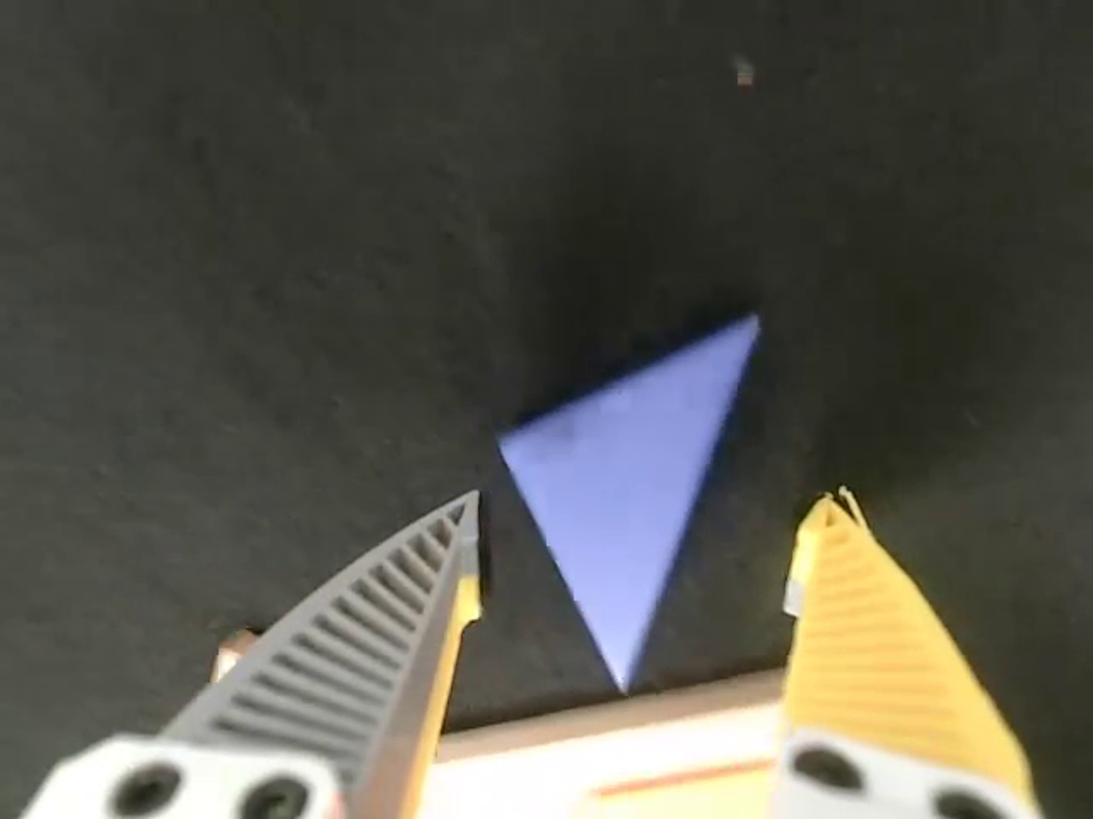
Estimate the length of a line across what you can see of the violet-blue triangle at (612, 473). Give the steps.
Actual size: about 3.5 cm
Endpoints: (505, 435), (696, 504)
Apparent size = sqrt((696 - 505)^2 + (504 - 435)^2) = 203 px
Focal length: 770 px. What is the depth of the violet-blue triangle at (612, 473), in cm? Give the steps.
Depth = focal length * actual size / apparent size = 770 * 3.5 / 203 = 13.3 cm
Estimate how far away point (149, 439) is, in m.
0.15
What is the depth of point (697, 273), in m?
0.12
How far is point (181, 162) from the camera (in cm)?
12.9
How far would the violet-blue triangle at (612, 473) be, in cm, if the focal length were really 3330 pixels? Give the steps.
Depth = focal length * actual size / apparent size = 3330 * 3.5 / 203 = 57.4 cm
